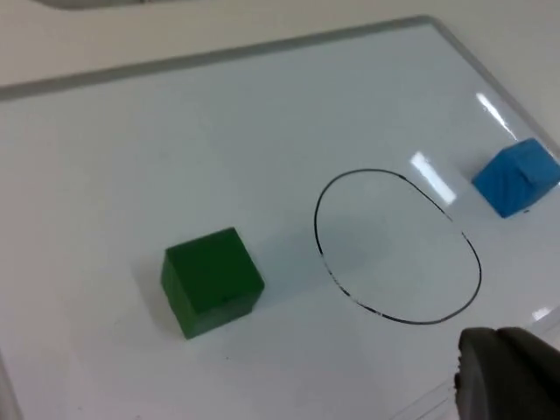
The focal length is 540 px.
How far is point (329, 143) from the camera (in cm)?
50.3
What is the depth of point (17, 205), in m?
0.38
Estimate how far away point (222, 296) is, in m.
0.33
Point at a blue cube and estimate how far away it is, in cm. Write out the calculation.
Location: (517, 178)
Edge pixels: (498, 153), (537, 199)
Span in pixels = √((537 - 498)² + (199 - 153)²) = 60 px
Physical span ≈ 5.7 cm
Distance = focal length · physical span / span in pixels = 540 · 5.7 / 60 = 51.3 cm
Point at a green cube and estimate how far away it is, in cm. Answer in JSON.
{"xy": [212, 282], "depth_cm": 33.3}
